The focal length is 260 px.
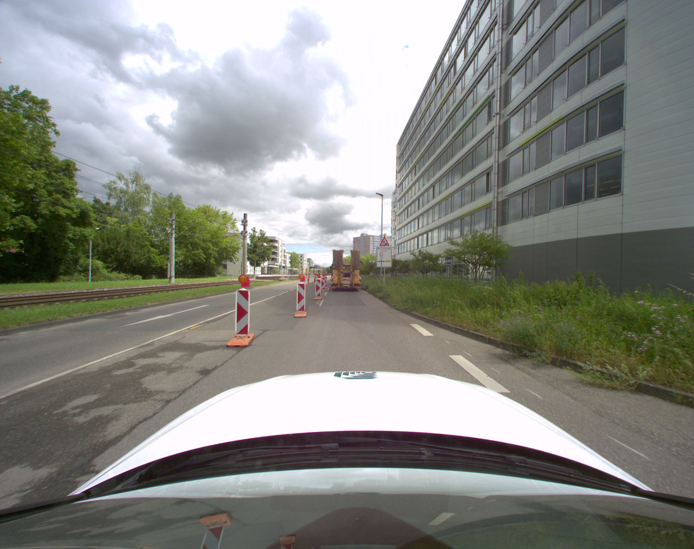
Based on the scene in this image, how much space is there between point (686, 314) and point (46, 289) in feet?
95.4

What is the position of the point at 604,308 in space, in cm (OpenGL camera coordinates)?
(489, -67, -503)

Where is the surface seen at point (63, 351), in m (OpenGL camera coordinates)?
(-5.62, -1.51, -5.06)

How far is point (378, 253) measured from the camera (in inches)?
817

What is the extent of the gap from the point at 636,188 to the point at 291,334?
17.7 meters

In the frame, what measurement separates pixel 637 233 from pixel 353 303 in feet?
47.1

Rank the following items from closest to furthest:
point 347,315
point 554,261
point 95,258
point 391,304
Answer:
point 347,315 → point 391,304 → point 554,261 → point 95,258

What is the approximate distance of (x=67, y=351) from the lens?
200 inches

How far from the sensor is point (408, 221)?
5056 centimetres

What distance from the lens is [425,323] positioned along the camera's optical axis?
7.95 m

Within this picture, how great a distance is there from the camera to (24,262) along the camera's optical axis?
94.0ft

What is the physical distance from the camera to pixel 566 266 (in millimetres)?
15799

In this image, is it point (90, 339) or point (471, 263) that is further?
point (471, 263)

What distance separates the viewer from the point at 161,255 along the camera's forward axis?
44517mm

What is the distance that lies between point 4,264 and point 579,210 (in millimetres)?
46768

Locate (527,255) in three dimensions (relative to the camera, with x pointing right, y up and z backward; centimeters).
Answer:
(1285, 126, -1900)

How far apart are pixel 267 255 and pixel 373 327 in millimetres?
69853

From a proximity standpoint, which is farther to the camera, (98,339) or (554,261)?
(554,261)

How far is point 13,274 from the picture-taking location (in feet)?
83.9

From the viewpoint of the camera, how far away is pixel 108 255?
38.9m

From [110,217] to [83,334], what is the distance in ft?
181

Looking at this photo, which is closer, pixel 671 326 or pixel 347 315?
pixel 671 326

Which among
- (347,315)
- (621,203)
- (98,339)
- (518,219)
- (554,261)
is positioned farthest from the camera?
(518,219)
